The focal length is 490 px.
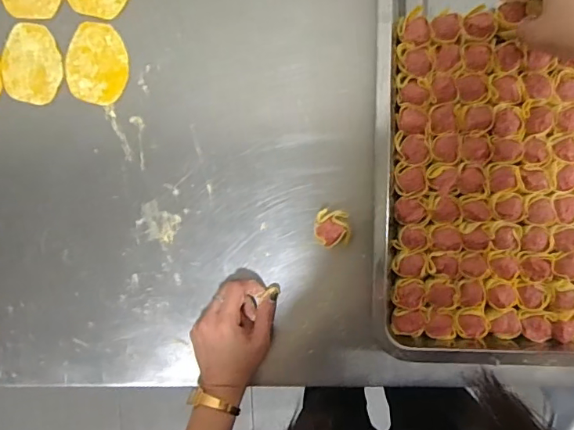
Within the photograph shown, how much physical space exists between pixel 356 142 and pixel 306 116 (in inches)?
2.44

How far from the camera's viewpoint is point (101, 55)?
562 mm

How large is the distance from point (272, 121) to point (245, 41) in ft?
0.286

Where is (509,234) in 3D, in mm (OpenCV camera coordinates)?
(217, 20, 460)

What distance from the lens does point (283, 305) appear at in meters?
0.529

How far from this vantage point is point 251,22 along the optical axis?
0.541m

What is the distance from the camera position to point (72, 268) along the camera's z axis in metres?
0.571

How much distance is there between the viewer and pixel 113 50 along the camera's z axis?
1.837 ft

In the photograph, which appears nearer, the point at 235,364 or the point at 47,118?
the point at 235,364

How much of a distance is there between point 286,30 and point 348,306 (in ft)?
0.984

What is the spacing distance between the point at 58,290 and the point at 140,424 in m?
1.048

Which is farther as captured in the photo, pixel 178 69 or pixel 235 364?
pixel 178 69

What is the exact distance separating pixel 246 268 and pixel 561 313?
1.063 feet

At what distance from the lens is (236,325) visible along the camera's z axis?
0.489 metres

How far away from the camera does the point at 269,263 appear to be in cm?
53.3

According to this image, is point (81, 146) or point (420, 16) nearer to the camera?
point (420, 16)

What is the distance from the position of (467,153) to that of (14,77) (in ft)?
1.628

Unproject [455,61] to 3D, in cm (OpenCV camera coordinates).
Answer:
(16.1, -14.4, 46.9)

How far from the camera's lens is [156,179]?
0.550m

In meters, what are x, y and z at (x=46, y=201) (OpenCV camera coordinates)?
(-0.271, -0.012, 0.578)

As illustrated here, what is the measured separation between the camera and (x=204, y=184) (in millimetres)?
541
